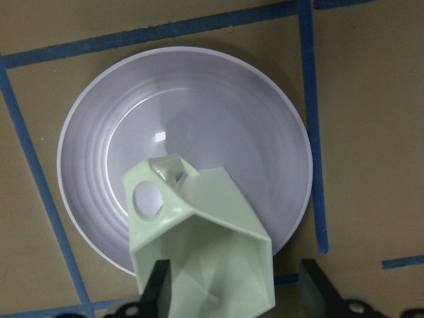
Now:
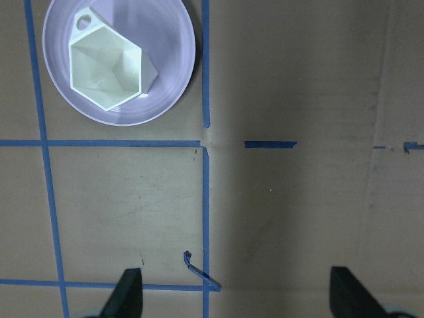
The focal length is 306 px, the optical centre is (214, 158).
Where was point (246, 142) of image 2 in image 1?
[383, 262]
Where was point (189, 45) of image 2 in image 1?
[295, 152]
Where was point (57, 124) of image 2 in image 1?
[102, 281]
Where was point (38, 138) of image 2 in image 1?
[77, 302]
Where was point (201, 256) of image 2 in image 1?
out of view
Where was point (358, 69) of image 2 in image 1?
out of view
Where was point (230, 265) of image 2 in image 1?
out of view
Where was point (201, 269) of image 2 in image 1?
out of view
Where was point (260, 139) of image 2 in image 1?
[406, 256]
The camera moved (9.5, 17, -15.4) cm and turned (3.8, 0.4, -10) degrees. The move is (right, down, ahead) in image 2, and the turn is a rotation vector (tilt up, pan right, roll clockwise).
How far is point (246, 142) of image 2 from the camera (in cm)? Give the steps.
Same point in image 1: (383, 262)
Lens distortion: small
Corrected for the turn = (383, 262) rotated by (-3.8, -0.4, 10) degrees = (362, 313)
Shift in y = 313 - 142 = 171 px
Pixels from centre = 313 - 158 = 155 px
Depth = (focal length · move down - pixels from centre · move ahead) / shift = (306 · 17 - 155 · (-15.4)) / 171 = (5202 - (-2387)) / 171 = 7589 / 171 = 44.4 cm
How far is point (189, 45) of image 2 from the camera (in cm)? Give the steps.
Same point in image 1: (295, 152)
Lens distortion: small
Corrected for the turn = (295, 152) rotated by (-3.8, -0.4, 10) degrees = (291, 186)
Shift in y = 186 - 45 = 141 px
Pixels from centre = 186 - 158 = 28 px
Depth = (focal length · move down - pixels from centre · move ahead) / shift = (306 · 17 - 28 · (-15.4)) / 141 = (5202 - (-431.2)) / 141 = 5633.2 / 141 = 40.0 cm
